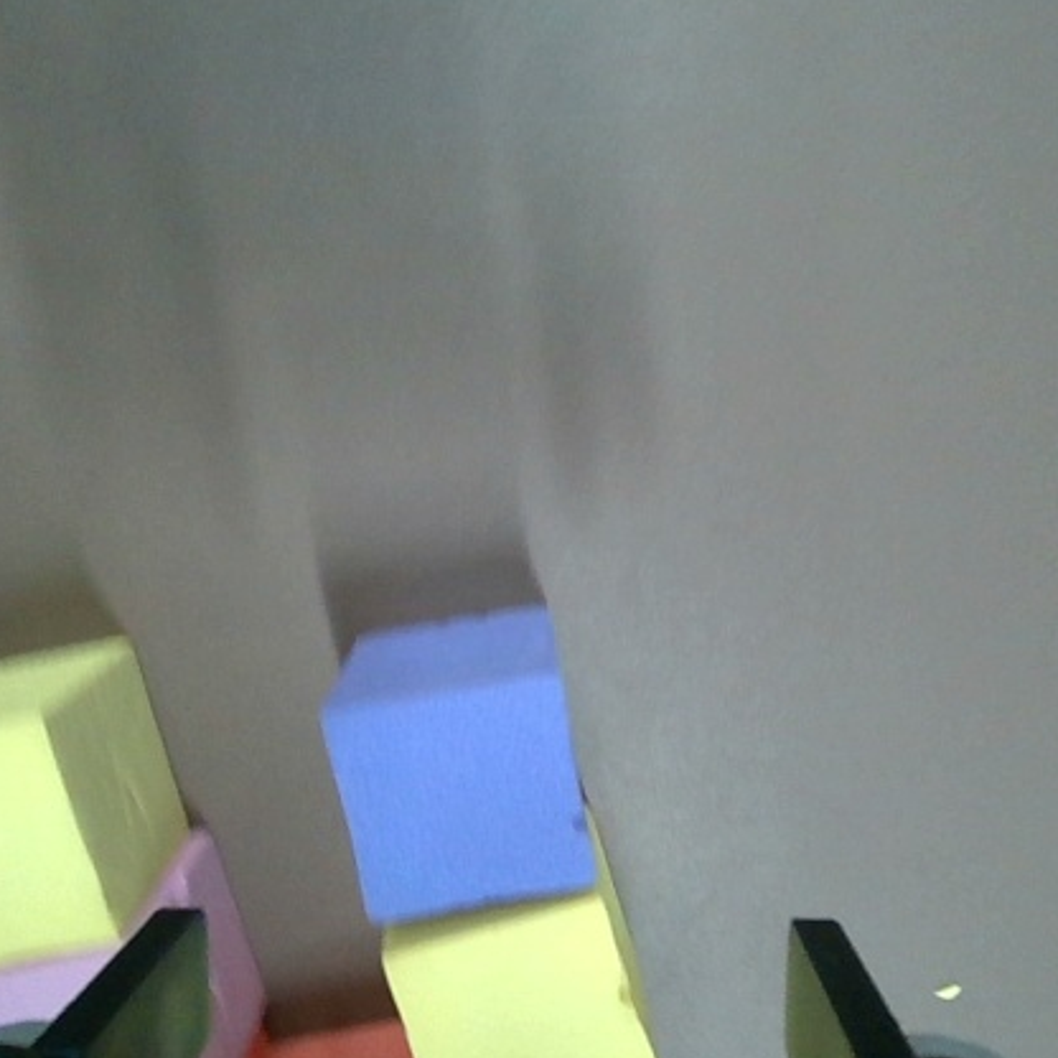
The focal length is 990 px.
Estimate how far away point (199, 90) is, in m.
0.257
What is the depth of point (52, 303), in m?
0.268
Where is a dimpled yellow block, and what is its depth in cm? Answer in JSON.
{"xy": [3, 812], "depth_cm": 23.9}
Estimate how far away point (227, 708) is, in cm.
29.7
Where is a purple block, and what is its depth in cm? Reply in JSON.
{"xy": [443, 713], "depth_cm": 23.2}
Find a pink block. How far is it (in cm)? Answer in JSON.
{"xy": [26, 993], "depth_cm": 25.1}
